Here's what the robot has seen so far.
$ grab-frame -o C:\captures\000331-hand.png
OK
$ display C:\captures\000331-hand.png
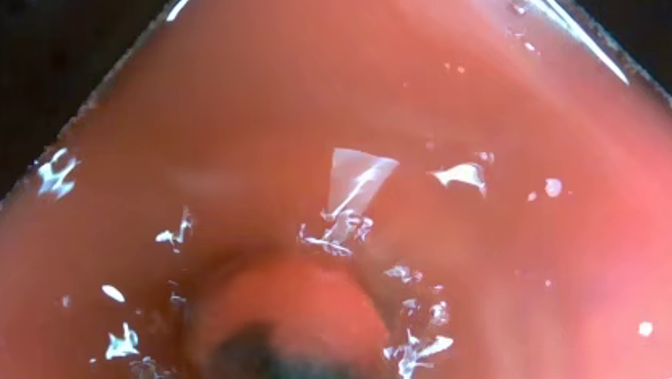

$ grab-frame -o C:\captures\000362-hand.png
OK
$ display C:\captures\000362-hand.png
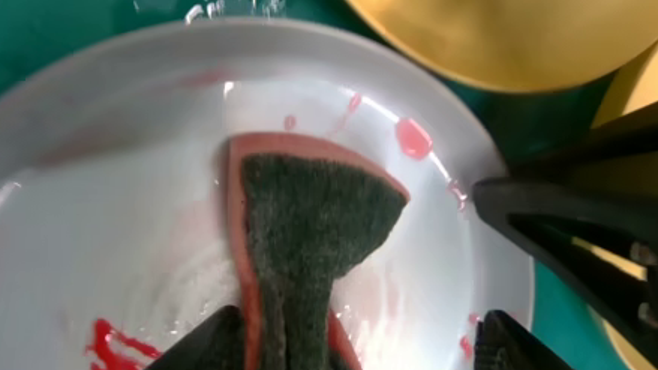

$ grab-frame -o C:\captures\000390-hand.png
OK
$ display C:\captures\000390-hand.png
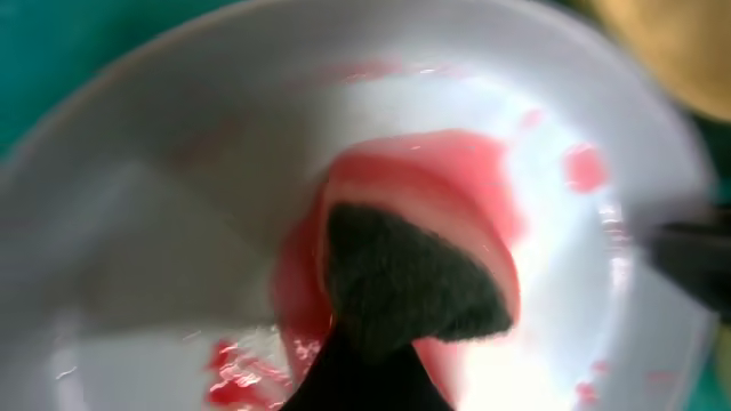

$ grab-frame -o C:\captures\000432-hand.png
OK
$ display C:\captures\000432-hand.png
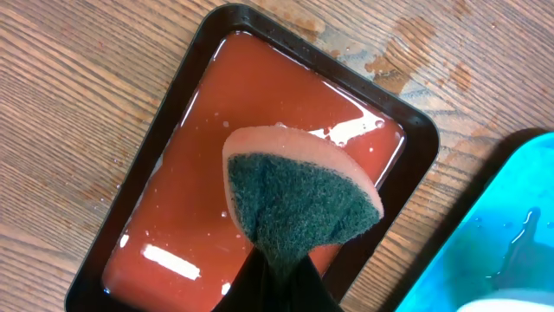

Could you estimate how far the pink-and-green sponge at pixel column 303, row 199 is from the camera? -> approx. 77 mm
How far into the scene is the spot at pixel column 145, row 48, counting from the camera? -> approx. 221 mm
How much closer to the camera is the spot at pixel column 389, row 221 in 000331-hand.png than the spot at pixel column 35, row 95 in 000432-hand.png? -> 129 mm
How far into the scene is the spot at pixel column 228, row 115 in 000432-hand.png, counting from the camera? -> approx. 229 mm
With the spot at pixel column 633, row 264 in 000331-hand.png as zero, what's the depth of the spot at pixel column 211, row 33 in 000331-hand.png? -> approx. -21 mm
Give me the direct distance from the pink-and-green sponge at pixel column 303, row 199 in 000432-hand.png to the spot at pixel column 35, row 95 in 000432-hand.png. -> approx. 258 mm
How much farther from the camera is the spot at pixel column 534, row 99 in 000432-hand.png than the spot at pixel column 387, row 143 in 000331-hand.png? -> 143 mm
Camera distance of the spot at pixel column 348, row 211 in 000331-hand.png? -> approx. 94 mm
